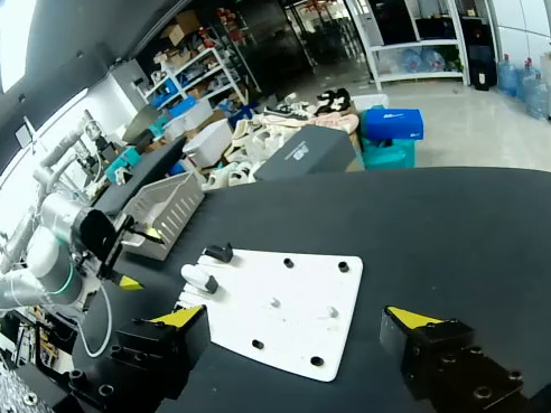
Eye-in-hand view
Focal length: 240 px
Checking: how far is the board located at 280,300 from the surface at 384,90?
118.9 inches
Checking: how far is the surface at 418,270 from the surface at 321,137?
26.5 inches
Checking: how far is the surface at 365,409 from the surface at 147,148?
157.2 inches
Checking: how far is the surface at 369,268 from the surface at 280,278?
4.8 inches
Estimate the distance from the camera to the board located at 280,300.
11.5 inches
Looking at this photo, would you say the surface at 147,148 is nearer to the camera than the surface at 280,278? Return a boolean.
False
